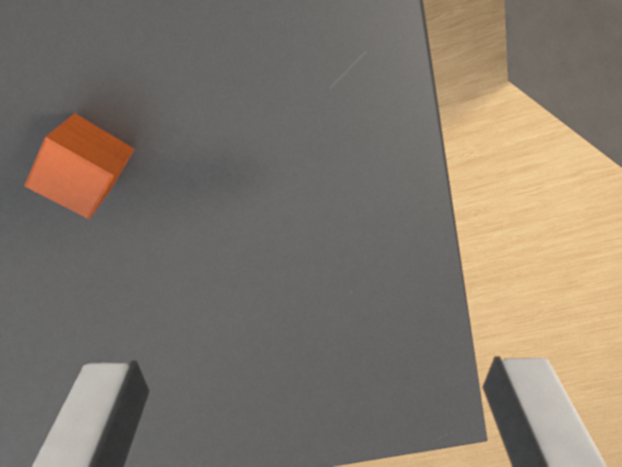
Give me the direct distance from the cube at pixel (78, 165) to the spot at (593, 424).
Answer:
254.9 cm
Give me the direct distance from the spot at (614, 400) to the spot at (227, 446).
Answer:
216.8 cm
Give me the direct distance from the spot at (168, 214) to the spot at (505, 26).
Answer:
101.5 cm
